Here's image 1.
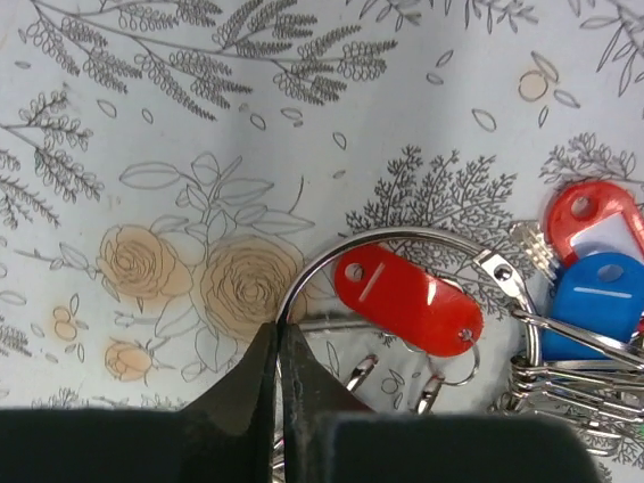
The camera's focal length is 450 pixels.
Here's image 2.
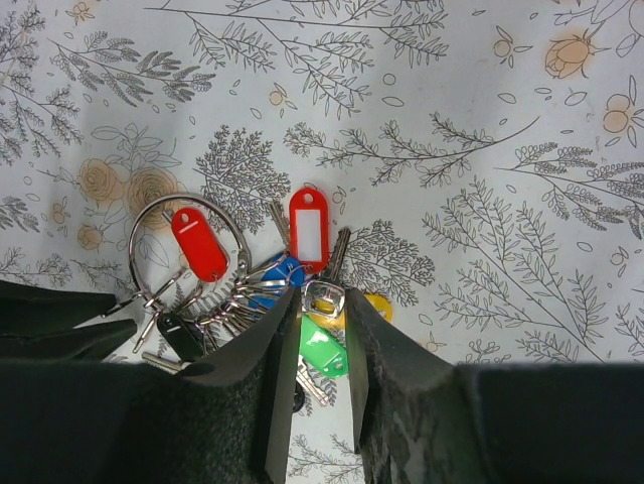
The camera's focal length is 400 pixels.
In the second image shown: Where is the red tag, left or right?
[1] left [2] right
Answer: [1]
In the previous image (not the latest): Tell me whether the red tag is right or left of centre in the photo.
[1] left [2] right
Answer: [2]
